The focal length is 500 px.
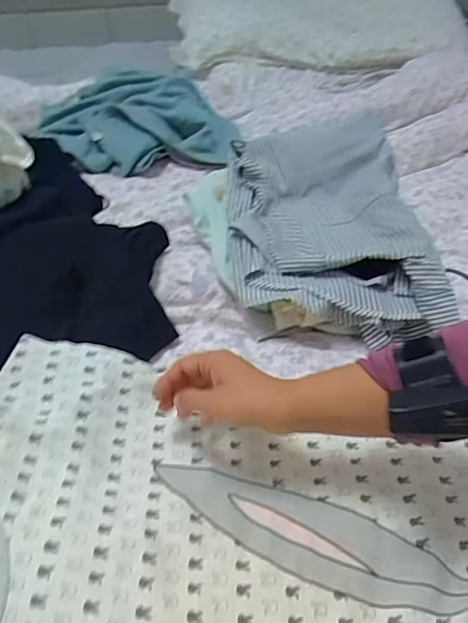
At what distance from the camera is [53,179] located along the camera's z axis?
748 millimetres

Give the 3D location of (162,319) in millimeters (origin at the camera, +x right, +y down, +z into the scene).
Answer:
(-89, 11, 606)

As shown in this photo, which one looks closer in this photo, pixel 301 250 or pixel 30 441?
pixel 30 441

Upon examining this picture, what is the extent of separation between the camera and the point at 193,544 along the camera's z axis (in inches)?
16.04

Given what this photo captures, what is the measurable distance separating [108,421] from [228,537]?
6.65 inches

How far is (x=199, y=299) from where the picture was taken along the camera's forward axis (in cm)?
65.2

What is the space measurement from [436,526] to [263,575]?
0.527 feet

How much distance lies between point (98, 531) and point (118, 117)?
2.456ft

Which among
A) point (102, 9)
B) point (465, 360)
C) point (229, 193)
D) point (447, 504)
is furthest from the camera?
point (102, 9)

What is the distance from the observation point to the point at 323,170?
69.4 centimetres

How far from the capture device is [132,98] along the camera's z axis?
0.948 m

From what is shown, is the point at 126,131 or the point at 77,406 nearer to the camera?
the point at 77,406

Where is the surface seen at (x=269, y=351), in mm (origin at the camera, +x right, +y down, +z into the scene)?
(42, 50, 603)

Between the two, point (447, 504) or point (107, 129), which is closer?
point (447, 504)

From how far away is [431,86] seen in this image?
1033 mm

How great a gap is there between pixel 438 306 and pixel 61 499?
0.444 metres

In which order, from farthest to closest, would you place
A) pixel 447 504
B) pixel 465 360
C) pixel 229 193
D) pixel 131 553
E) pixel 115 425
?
pixel 229 193 → pixel 115 425 → pixel 447 504 → pixel 131 553 → pixel 465 360

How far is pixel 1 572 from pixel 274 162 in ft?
1.861

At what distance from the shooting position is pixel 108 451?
47.3cm

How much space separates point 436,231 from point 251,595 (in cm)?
59.5

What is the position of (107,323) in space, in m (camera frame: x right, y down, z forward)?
(-0.147, 0.015, 0.572)

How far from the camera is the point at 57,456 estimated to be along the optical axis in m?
0.448

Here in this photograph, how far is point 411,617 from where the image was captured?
0.370 meters
